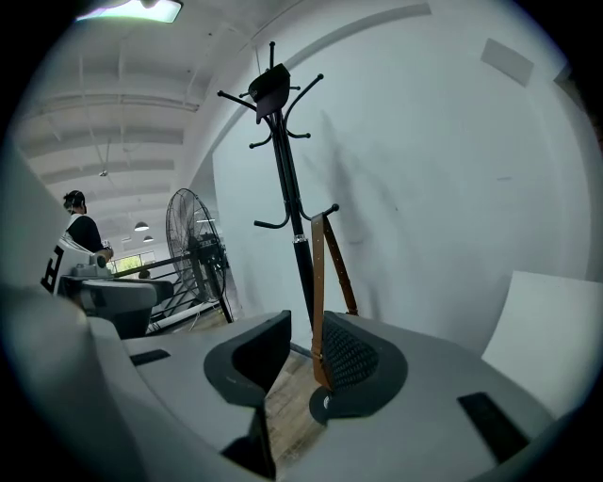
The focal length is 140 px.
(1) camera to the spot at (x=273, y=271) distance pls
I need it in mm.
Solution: about 1015 mm
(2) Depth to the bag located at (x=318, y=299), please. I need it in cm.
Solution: about 35.6 cm
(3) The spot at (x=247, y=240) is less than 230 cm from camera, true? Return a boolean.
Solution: true
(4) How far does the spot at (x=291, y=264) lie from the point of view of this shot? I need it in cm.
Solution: about 88.7 cm
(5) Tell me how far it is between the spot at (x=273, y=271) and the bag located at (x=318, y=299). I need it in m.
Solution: about 0.710 m
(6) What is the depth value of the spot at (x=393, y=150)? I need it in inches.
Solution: about 17.7 in
